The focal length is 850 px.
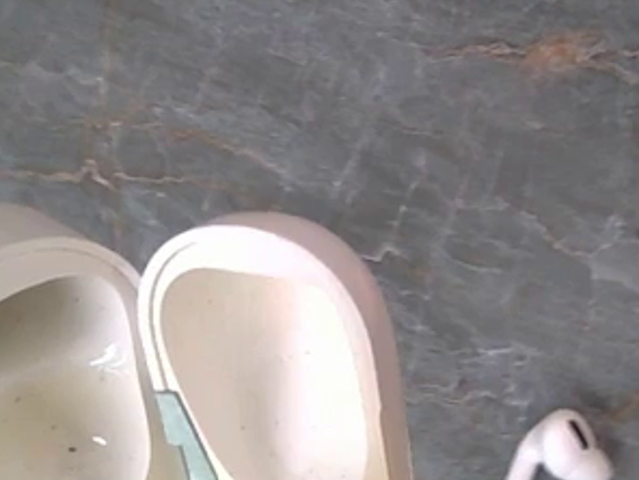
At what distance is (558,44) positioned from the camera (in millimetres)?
235

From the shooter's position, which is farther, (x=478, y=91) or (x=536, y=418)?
(x=478, y=91)

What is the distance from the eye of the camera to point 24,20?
30.6 centimetres

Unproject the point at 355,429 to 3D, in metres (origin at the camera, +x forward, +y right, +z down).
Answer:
(0.075, 0.003, 0.017)

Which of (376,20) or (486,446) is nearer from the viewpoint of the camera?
(486,446)

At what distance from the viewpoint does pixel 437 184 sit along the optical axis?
0.241m

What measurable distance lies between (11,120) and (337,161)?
0.394ft

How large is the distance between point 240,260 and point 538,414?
16.6 cm

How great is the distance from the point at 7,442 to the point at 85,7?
9.17 inches

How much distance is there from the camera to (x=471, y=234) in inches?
9.22

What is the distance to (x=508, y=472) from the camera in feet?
0.715

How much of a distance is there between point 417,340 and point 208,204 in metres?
0.079

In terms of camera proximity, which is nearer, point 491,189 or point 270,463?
point 270,463

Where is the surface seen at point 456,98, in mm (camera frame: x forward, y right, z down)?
(243, 40, -41)

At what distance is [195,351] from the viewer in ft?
0.258

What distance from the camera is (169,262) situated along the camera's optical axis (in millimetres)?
75

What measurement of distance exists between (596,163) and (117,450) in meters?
0.169

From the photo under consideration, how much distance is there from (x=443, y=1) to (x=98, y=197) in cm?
12.6

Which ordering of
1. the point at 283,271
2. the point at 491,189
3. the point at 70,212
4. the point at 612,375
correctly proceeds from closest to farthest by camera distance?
the point at 283,271 → the point at 612,375 → the point at 491,189 → the point at 70,212

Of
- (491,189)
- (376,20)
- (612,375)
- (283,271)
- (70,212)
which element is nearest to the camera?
(283,271)

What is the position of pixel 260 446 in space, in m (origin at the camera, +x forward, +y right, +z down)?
(0.082, -0.006, 0.020)

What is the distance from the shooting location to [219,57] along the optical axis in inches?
10.82

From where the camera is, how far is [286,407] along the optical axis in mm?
80
